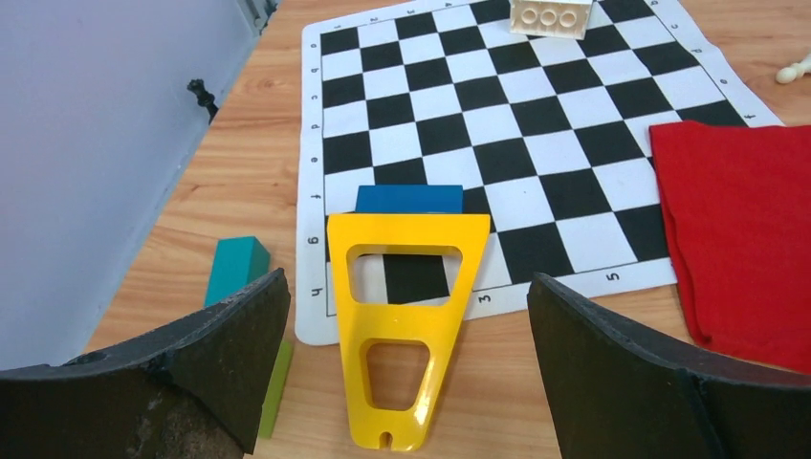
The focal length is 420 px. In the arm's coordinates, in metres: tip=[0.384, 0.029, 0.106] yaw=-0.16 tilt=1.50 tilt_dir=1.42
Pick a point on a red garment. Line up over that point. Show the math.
Red garment: at (734, 171)
Going straight down, the gripper lands at: (431, 349)
Gap right in the image: about 0.193 m
Gap up in the image: about 0.109 m
Image right, in the arm's axes = (cos(yaw), sin(yaw)) = (cos(-0.16), sin(-0.16)) = (0.987, -0.159)
Image up, in the arm's axes = (-sin(yaw), cos(yaw)) = (0.159, 0.987)
Move = gap right * image right + gap up * image up = 0.193 * (0.987, -0.159) + 0.109 * (0.159, 0.987) = (0.208, 0.077) m
Goal = tip + move = (0.384, 0.029) + (0.208, 0.077) = (0.592, 0.106) m
Distance to move = sqrt(0.208^2 + 0.077^2) = 0.222 m
Lined up to begin with (within 0.02 m)? 0.222 >= 0.02, so no
